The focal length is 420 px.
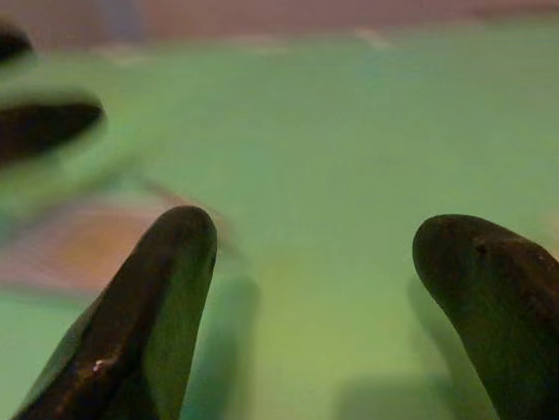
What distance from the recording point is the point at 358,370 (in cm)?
10.1

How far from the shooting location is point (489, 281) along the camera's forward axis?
0.073m

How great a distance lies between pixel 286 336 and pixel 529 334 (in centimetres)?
6.3

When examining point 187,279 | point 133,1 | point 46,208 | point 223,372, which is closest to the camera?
point 187,279

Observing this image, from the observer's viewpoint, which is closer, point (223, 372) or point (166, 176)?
point (223, 372)

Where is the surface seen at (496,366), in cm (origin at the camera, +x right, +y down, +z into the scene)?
(3.9, 2.8, 7.4)

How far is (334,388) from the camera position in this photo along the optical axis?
3.89 inches

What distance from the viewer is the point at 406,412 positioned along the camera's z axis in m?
0.090

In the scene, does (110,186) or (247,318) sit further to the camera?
(110,186)

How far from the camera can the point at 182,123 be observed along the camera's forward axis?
0.236 metres

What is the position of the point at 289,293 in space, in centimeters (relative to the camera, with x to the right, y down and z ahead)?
(0.3, 2.5, 12.4)

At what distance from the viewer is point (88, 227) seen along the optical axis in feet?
0.512

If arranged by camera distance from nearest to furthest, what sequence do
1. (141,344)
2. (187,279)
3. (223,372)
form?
(141,344)
(187,279)
(223,372)

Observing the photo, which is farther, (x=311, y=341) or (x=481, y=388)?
(x=311, y=341)

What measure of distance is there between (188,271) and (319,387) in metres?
0.045

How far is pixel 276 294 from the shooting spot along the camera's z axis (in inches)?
4.90

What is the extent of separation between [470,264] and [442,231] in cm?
1.3

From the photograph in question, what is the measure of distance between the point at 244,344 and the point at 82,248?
0.236 feet

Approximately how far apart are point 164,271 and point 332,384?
0.053 meters

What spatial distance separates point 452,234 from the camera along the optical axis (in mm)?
87

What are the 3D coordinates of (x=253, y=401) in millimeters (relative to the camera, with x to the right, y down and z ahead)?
(-6, 46, 100)

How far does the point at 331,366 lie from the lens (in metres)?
0.103

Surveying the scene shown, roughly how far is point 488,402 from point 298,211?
0.290ft
